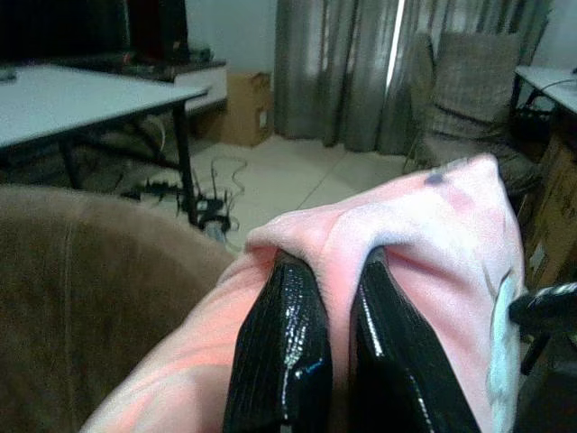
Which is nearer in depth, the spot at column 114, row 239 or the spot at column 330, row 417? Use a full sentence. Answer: Out of the spot at column 114, row 239 and the spot at column 330, row 417, closest to the camera is the spot at column 330, row 417.
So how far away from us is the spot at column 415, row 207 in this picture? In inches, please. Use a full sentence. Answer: The range from the camera to the spot at column 415, row 207 is 4.5 in.
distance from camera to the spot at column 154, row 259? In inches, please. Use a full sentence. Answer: The spot at column 154, row 259 lies at roughly 17.1 in from the camera.
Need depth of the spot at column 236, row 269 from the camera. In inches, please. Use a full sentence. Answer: The spot at column 236, row 269 lies at roughly 4.8 in from the camera.
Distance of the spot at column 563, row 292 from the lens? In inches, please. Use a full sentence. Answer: The spot at column 563, row 292 lies at roughly 6.7 in from the camera.
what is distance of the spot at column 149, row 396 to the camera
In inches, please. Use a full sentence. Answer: The distance from the camera to the spot at column 149, row 396 is 3.8 in.
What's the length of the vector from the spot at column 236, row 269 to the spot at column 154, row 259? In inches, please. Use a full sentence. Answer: Taking depth into account, the spot at column 236, row 269 and the spot at column 154, row 259 are 13.5 in apart.
